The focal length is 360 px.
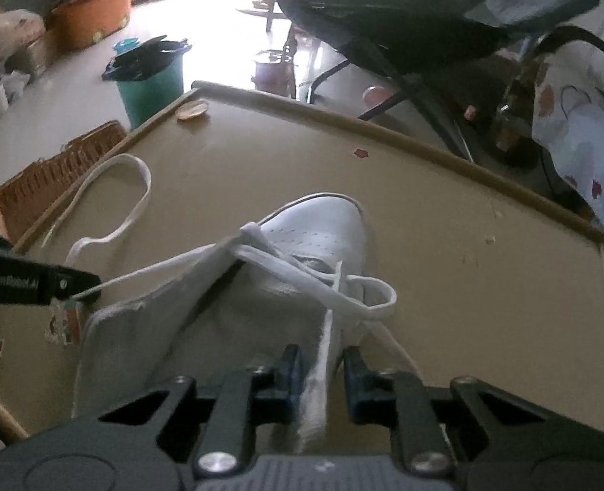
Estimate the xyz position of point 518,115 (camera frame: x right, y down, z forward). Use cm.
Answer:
(74.6, -47.2, 104.8)

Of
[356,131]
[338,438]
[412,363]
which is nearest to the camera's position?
[338,438]

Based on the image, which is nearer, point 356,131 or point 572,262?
point 572,262

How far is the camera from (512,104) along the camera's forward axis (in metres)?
1.056

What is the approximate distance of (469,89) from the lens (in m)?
1.270

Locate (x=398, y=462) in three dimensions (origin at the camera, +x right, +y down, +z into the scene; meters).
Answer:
(0.016, 0.038, 0.053)

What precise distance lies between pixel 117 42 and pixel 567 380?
239.6 centimetres

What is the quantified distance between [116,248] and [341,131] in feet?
0.767

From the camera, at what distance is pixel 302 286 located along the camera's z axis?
136 millimetres

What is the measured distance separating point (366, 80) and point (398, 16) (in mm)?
729

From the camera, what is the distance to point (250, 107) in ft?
1.194

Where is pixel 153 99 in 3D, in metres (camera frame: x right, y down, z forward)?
(-0.455, -0.446, 0.975)

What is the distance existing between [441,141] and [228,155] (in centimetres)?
102.6

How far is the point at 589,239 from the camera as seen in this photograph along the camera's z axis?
0.288m

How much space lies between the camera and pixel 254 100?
369 mm

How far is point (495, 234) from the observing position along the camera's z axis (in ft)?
0.912

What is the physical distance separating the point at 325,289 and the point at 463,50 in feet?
2.762

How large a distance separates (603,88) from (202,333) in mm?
1382

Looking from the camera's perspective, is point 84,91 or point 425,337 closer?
point 425,337

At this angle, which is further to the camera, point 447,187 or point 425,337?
point 447,187

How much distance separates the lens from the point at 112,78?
34.76 inches

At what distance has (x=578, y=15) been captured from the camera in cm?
54.8

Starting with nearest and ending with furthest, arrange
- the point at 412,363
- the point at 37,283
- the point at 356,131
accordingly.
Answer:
the point at 37,283 < the point at 412,363 < the point at 356,131
